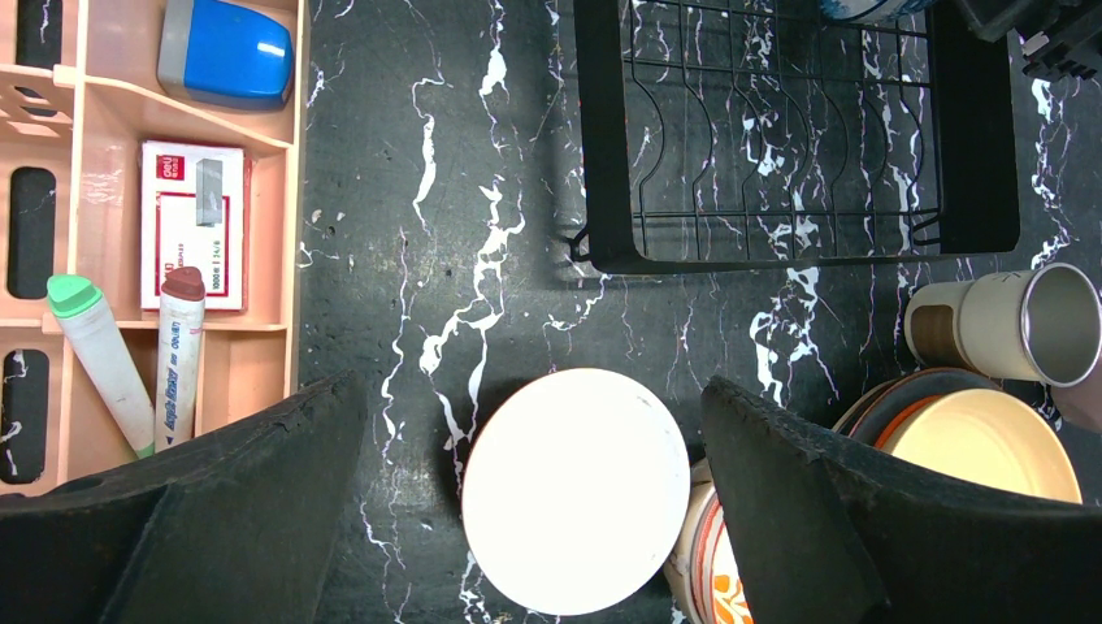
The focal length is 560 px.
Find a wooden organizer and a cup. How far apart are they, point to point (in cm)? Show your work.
Wooden organizer: at (102, 90), depth: about 18.5 cm
Cup: at (1011, 299), depth: about 34.3 cm
Difference in the image plane: about 44.2 cm
Depth difference = 34.3 - 18.5 = 15.8 cm
Total distance = sqrt(difference in the image plane^2 + depth difference^2) = sqrt(44.2^2 + 15.8^2) = 46.9 cm
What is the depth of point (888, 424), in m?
0.351
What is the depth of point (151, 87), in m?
0.242
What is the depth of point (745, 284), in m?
0.369
